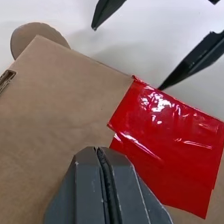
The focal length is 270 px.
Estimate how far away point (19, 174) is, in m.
0.101
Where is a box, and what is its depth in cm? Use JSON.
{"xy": [10, 158], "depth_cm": 10.3}
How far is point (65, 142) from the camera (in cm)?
11.0
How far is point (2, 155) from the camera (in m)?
0.103
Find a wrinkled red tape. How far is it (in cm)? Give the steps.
Location: (168, 151)
Opposite edges: (109, 120), (216, 174)
Apparent size = √((216 - 109)² + (174 - 120)²) = 120 px
Physical size ≈ 5.1 cm
Distance = focal length · physical size / apparent size = 270 · 5.1 / 120 = 11.5 cm
